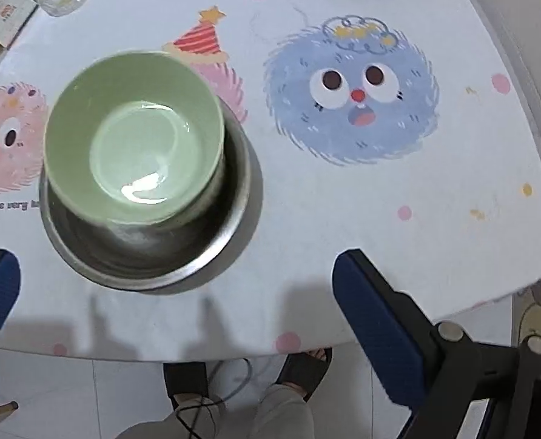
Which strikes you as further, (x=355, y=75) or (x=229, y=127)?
(x=355, y=75)

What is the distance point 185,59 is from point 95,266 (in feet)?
0.761

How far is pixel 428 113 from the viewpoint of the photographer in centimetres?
34.5

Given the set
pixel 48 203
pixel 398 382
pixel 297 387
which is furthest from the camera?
pixel 297 387

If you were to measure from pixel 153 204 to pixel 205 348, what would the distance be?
0.142 m

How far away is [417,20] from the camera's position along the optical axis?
0.365 meters

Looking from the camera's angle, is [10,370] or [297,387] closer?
[297,387]

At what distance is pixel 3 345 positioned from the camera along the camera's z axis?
298 mm

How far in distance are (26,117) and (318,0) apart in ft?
1.207

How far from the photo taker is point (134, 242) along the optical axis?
0.308 metres

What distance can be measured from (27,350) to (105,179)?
0.214 metres

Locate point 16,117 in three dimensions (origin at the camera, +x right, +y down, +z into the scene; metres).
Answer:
(-0.292, -0.112, 0.347)

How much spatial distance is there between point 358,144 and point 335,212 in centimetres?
6.8

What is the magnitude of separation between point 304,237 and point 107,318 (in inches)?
7.46

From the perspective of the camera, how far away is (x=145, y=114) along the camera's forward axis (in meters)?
0.243

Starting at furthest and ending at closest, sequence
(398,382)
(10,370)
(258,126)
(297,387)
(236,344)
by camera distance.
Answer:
1. (10,370)
2. (297,387)
3. (258,126)
4. (236,344)
5. (398,382)

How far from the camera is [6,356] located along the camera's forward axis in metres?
0.973

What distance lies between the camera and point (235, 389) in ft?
3.083

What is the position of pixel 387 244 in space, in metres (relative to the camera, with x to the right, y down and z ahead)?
(0.105, 0.025, 0.323)

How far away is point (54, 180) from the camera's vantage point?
0.206 m

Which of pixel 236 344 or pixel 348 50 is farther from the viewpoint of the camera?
pixel 348 50

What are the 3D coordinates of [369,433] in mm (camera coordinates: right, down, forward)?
(319, 617, 923)

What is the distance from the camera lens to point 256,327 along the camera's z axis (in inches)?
12.22
